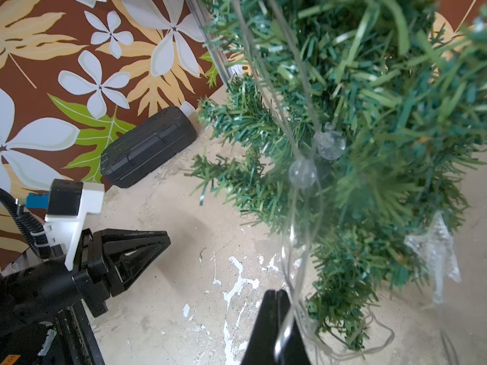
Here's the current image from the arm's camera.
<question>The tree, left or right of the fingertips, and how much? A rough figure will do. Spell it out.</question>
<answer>Right: five centimetres.</answer>
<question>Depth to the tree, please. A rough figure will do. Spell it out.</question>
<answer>Seven centimetres.</answer>
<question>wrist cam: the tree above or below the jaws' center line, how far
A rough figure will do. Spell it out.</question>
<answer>Up: eight centimetres.</answer>
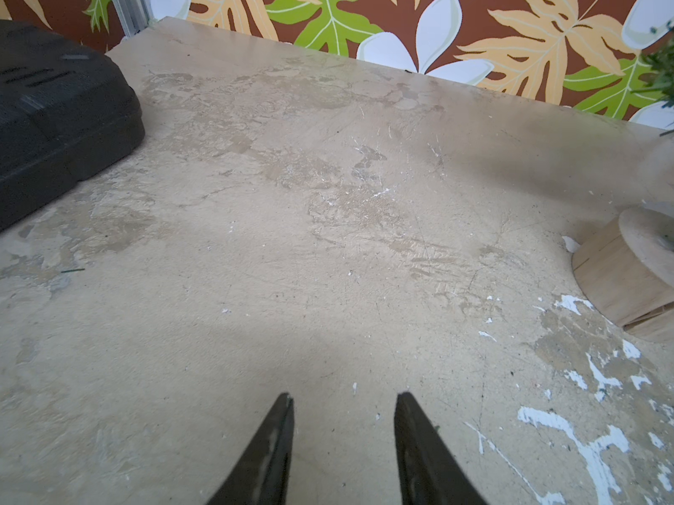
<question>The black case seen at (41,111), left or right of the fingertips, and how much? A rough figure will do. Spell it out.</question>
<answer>Left: twenty centimetres.</answer>
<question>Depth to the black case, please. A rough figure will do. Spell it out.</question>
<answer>Nineteen centimetres.</answer>
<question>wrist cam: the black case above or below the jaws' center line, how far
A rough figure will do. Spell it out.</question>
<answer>Up: eight centimetres.</answer>
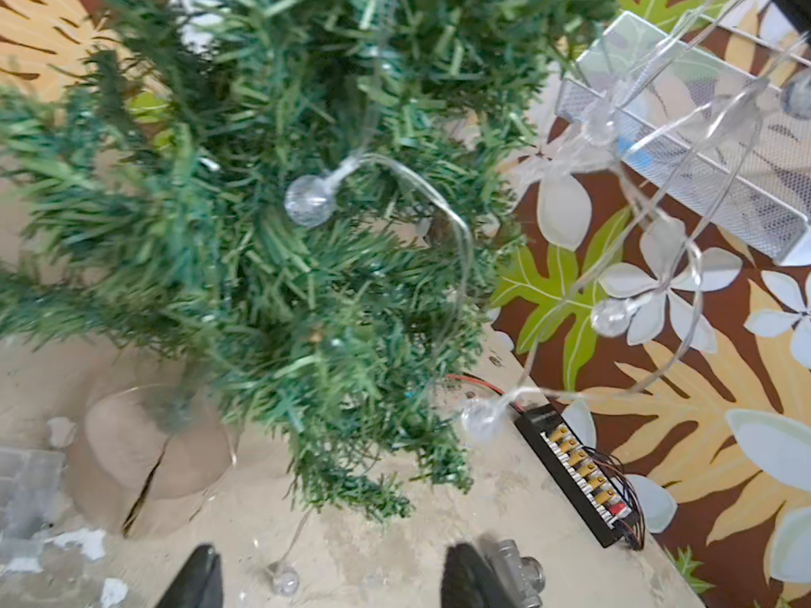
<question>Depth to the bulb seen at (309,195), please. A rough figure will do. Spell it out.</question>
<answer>Eighteen centimetres.</answer>
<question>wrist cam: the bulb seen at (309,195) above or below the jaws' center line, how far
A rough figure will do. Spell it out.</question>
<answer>Up: three centimetres.</answer>
